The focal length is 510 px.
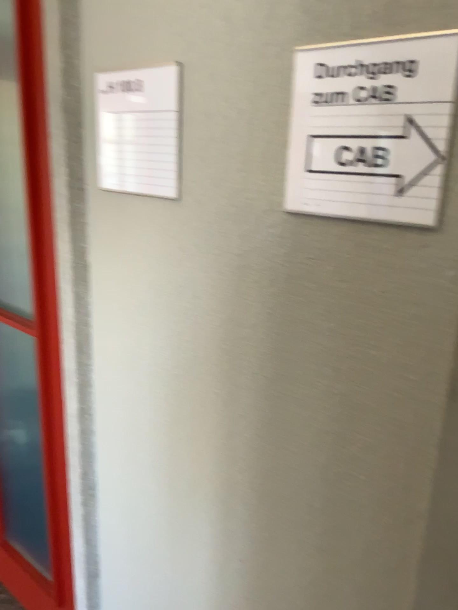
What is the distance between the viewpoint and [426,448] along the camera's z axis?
643 mm

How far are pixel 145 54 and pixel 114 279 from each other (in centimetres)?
41

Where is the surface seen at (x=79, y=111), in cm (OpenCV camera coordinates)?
(-29, -36, 98)

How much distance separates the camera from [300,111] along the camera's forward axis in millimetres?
682

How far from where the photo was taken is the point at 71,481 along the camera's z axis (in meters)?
1.23

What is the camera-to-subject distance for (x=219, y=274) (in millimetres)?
834

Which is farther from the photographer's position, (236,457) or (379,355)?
(236,457)

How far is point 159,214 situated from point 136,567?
2.68 feet

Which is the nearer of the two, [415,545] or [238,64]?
[415,545]

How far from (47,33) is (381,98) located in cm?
68

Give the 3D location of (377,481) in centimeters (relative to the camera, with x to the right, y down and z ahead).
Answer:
(21, 26, 71)

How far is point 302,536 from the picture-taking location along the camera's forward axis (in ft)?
2.70

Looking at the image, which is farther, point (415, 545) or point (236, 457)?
point (236, 457)

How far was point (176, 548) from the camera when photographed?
106 cm

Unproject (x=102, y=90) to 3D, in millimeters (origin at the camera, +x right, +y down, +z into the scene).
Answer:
(-234, -387, 943)

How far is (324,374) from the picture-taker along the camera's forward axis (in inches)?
29.1

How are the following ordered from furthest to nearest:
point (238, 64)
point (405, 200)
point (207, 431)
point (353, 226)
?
point (207, 431) > point (238, 64) > point (353, 226) > point (405, 200)

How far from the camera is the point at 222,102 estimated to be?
0.77 m

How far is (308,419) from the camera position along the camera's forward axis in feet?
2.54

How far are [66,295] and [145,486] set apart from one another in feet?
1.46

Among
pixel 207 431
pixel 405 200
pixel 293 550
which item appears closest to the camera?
pixel 405 200

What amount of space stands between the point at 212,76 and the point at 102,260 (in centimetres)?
43

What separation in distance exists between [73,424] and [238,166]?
2.43 ft
